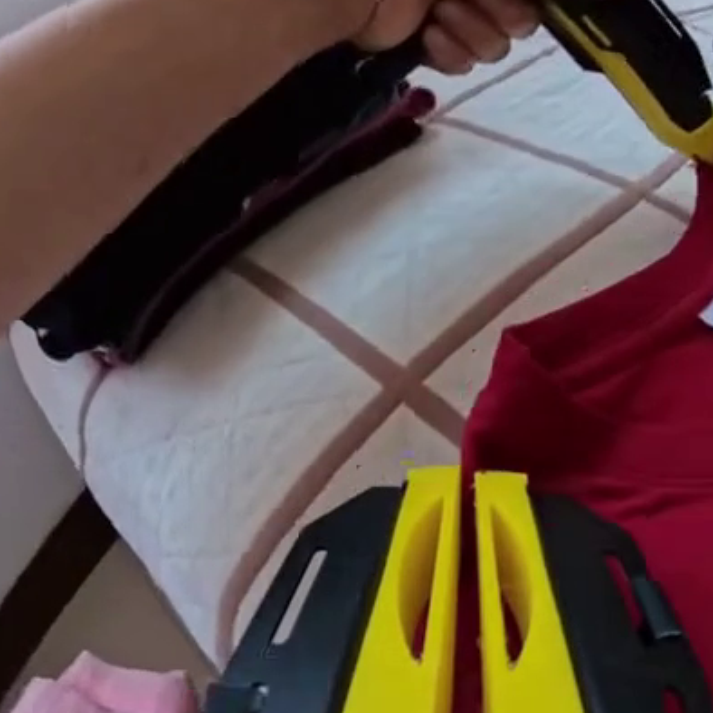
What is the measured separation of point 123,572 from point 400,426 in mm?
986

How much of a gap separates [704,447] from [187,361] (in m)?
0.271

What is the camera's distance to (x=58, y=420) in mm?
379

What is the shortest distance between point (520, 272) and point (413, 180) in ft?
0.395

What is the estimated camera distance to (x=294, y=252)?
322 millimetres

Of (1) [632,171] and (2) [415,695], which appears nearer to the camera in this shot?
(2) [415,695]

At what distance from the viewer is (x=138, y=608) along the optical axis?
903 mm

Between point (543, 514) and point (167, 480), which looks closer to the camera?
point (543, 514)

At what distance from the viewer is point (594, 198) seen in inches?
11.31

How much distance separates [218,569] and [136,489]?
0.290 feet

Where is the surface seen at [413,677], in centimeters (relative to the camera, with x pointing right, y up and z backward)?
(0.7, -4.6, -6.4)

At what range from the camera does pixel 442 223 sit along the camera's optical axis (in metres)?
0.300

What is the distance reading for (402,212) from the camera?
0.318 m

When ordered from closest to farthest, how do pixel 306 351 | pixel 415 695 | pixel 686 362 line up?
pixel 415 695
pixel 686 362
pixel 306 351

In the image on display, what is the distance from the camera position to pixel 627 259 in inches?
9.74

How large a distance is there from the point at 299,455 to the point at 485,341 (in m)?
0.100

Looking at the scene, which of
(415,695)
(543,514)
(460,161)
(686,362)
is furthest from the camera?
(460,161)

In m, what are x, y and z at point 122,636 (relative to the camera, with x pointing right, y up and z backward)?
(-0.504, -0.509, -0.881)

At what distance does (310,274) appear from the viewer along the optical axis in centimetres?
30.3

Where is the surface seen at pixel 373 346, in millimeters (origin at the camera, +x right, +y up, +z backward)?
(8, 5, -252)

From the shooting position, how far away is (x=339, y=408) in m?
0.237

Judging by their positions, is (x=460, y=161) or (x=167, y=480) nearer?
(x=167, y=480)

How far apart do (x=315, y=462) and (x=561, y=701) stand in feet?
0.583
